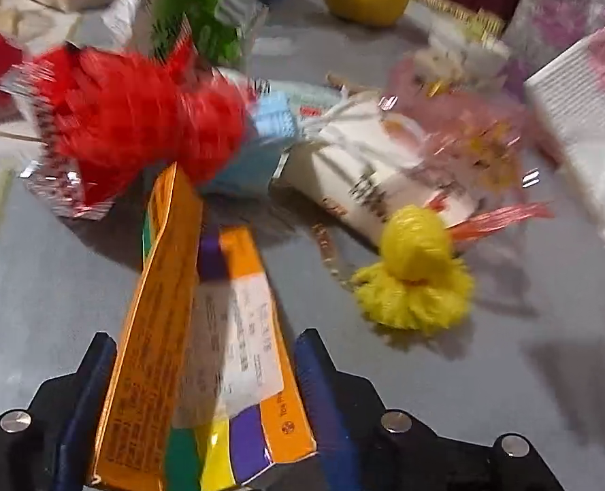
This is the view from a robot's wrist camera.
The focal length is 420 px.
Query: The spot at pixel (211, 11): how much farther than the spot at pixel (113, 283)? Use mm. Return JSON.
Result: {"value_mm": 76}
Query: Determine whether the spot at pixel (86, 359) or the spot at pixel (503, 397) is closer to the camera. Return JSON.
Result: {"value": "spot at pixel (86, 359)"}
Query: Which would the camera see as farther away: the spot at pixel (183, 251) or the spot at pixel (411, 388)? Return JSON.
Result: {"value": "spot at pixel (411, 388)"}
Query: what is distance between the spot at pixel (183, 251) and the spot at pixel (113, 283)
Use mm. Return JSON.
Result: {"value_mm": 46}
